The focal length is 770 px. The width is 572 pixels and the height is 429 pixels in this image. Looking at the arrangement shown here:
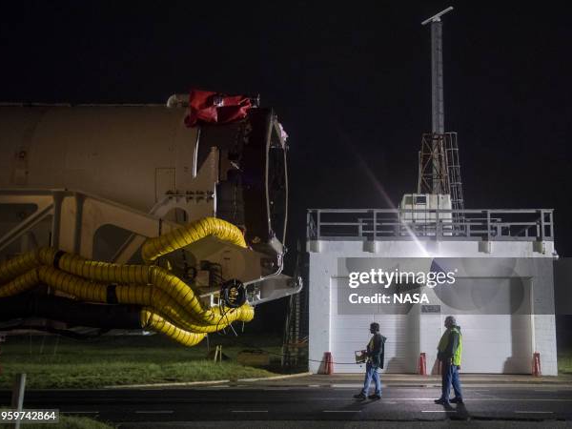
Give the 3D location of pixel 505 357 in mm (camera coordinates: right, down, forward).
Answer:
(6628, 4299, 23133)

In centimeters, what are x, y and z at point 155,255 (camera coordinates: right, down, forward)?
(-109, 34, 639)

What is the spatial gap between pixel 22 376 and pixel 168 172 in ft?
8.61

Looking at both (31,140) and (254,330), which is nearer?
(31,140)

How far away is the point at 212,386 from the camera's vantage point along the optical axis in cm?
1839

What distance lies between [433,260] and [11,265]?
18.4 m

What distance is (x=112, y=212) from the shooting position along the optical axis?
685 cm

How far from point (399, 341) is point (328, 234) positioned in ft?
13.0

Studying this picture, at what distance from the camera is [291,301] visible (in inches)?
985

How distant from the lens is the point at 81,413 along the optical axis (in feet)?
41.7

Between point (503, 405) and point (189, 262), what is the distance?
9.46m

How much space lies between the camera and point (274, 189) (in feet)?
24.4

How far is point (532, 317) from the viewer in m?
23.0

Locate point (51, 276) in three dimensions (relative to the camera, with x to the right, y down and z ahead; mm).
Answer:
(-1951, 520, 6388)

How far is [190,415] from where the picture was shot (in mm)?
12436

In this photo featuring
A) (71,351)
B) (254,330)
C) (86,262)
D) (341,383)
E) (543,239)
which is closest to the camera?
(86,262)

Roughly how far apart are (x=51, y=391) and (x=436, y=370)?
11316mm

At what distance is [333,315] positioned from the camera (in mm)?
23455

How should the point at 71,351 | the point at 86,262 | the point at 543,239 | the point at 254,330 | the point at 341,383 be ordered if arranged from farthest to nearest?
the point at 254,330 → the point at 71,351 → the point at 543,239 → the point at 341,383 → the point at 86,262

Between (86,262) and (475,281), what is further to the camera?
(475,281)

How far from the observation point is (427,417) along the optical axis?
41.2ft

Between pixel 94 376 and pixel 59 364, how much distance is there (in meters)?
3.85
